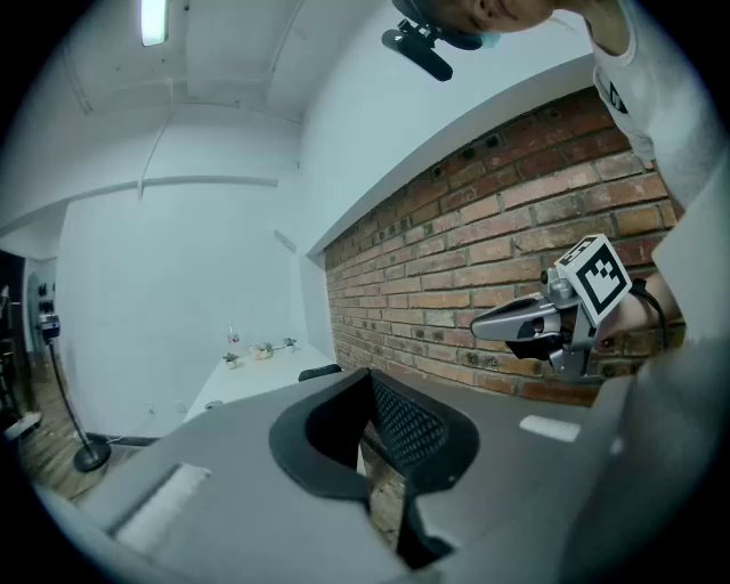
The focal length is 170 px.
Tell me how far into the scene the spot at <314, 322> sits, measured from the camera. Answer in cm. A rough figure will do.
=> around 115 cm
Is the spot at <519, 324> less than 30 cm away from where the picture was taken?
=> yes
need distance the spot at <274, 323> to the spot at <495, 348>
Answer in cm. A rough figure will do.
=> around 119 cm
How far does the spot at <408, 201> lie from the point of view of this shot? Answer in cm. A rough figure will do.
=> around 58 cm
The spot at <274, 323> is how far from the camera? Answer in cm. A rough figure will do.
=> around 107 cm
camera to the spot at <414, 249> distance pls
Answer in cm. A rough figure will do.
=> around 58 cm
